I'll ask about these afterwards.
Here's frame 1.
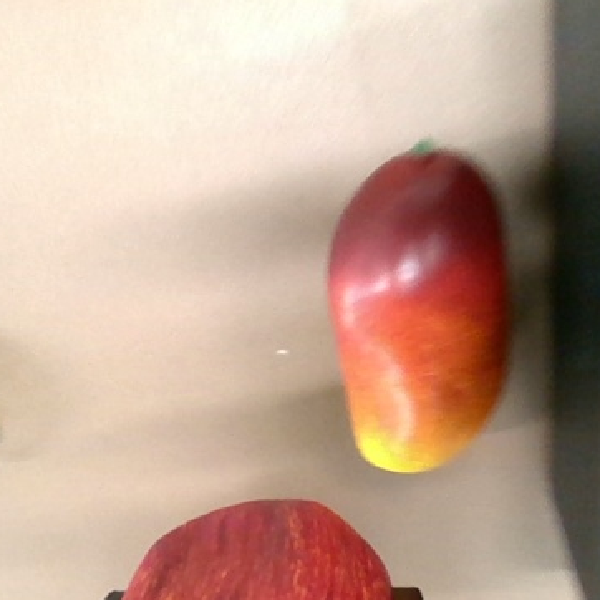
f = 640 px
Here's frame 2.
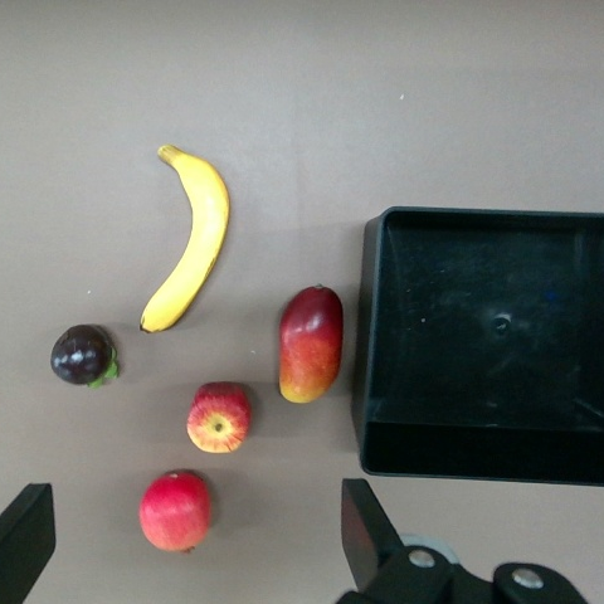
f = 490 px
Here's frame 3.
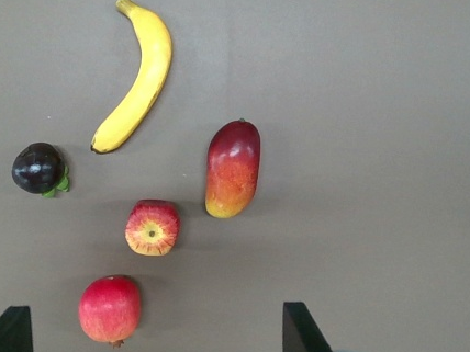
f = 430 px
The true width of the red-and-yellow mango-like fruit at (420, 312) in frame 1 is 0.060 metres.
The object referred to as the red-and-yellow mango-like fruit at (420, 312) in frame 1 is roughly 0.112 metres long.
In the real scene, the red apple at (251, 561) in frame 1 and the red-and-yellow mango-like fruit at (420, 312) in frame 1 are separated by 0.105 metres, point to point.
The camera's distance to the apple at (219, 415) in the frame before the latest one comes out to 0.479 metres.
